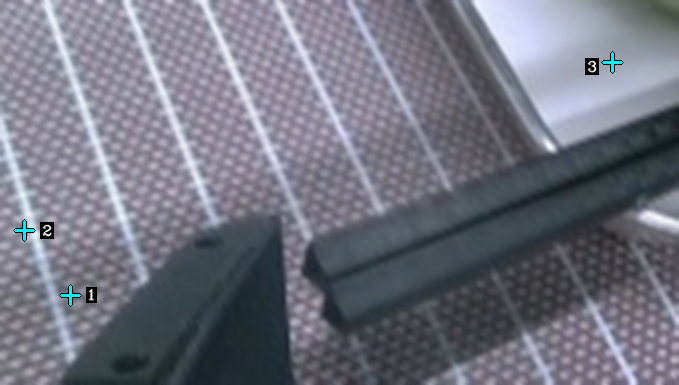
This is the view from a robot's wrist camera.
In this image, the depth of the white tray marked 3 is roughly 15.5 centimetres.
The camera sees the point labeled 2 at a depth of 13.5 centimetres.
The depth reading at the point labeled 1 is 13.0 centimetres.
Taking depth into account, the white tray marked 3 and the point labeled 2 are 10.7 centimetres apart.
